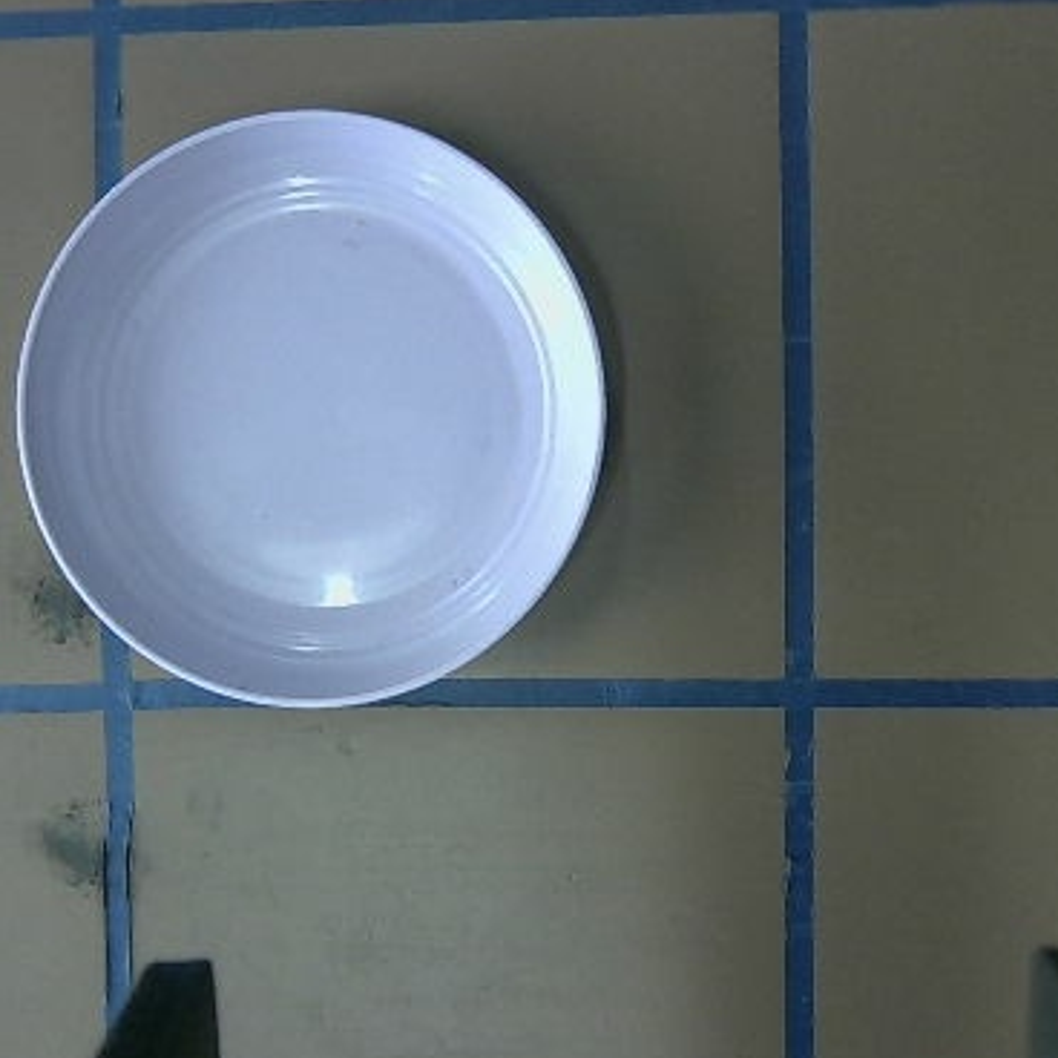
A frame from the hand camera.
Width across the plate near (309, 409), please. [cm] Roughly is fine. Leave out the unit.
20
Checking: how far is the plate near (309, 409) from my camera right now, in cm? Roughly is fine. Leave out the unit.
46
